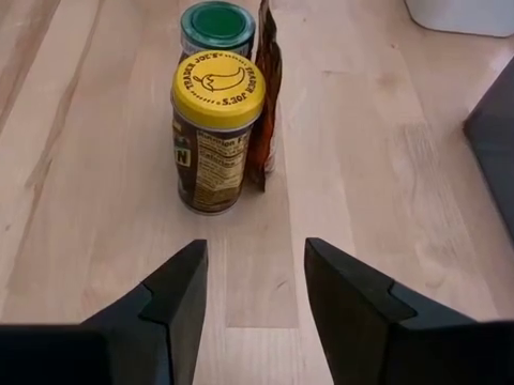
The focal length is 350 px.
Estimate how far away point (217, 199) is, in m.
0.241
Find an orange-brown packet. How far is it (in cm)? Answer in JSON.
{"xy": [265, 96], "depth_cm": 18.0}
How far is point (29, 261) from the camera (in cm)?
22.9
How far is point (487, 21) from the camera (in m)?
0.385
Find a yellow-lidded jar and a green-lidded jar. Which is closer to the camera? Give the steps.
Yellow-lidded jar: pixel (217, 128), depth: about 17.4 cm
Green-lidded jar: pixel (217, 27), depth: about 20.3 cm
Comparison: 17.4 < 20.3
Closer: yellow-lidded jar
